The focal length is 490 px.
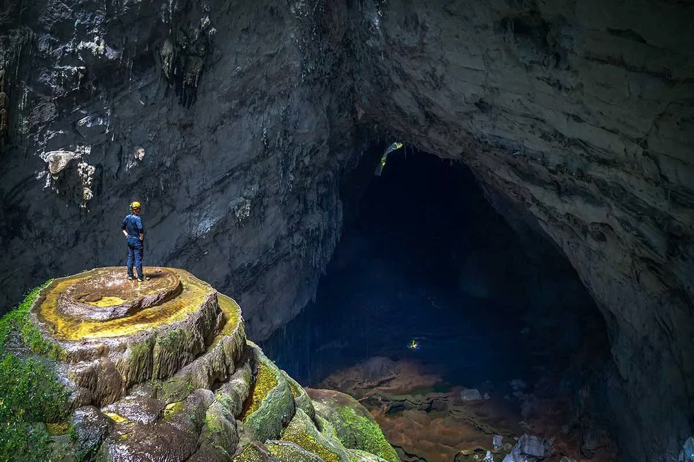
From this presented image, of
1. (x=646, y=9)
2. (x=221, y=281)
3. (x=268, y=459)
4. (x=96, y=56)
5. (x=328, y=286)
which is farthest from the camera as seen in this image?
(x=328, y=286)

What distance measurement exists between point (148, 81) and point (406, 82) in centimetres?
633

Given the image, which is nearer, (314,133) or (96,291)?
(96,291)

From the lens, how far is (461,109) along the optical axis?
11883mm

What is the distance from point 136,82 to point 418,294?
1499cm

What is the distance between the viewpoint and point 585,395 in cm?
1347

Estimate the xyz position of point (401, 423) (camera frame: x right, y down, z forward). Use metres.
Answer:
(1.60, 5.69, 14.47)

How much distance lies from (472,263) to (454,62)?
11589 millimetres

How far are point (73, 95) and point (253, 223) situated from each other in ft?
18.6

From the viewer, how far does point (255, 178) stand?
43.6ft

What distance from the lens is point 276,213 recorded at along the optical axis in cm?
1441

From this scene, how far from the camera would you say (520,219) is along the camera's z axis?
664 inches

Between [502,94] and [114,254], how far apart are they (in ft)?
30.0

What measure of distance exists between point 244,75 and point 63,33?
4011mm

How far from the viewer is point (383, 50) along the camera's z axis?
12562mm

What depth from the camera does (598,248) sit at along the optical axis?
438 inches

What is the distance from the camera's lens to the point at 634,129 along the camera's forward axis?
8625 mm

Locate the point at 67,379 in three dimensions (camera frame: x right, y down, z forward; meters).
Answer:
(-3.31, 1.76, 5.79)

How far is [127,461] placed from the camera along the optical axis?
5.29 meters

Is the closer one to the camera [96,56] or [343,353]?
[96,56]

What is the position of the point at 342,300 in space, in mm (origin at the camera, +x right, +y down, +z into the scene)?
(-189, 3008, 21281)

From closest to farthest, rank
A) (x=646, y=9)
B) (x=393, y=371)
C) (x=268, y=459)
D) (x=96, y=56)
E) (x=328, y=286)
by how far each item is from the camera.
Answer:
(x=268, y=459)
(x=646, y=9)
(x=96, y=56)
(x=393, y=371)
(x=328, y=286)
